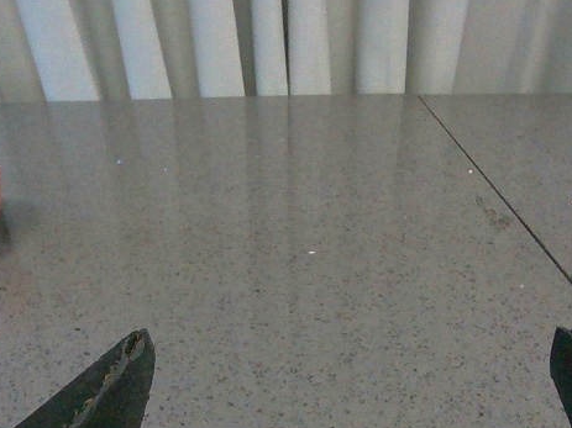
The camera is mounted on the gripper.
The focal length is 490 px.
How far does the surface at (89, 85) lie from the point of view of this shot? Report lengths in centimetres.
72.0 centimetres.

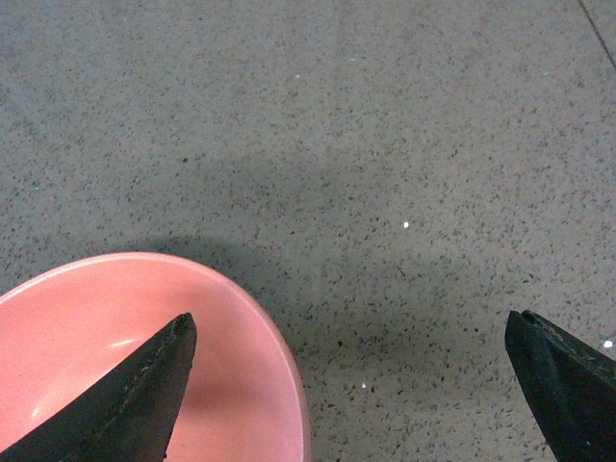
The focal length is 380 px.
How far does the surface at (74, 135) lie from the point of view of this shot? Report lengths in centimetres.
25.1 centimetres.

